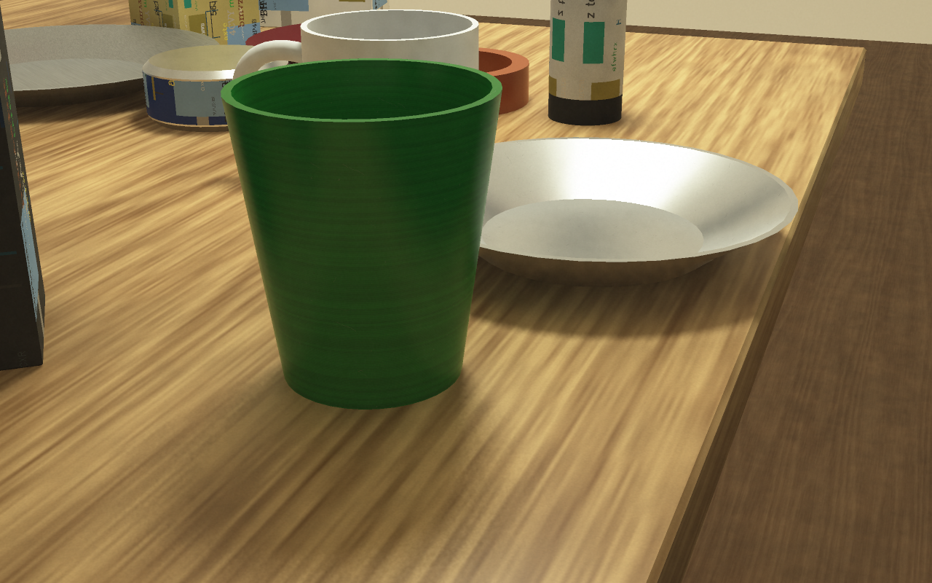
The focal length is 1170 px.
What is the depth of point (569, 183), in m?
0.55
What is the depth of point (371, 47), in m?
0.52
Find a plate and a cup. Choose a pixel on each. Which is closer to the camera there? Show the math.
Plate: pixel (622, 209), depth ≈ 52.9 cm
Cup: pixel (366, 218), depth ≈ 33.1 cm
Compare the depths: 33.1 < 52.9
Closer: cup
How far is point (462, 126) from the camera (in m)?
0.33
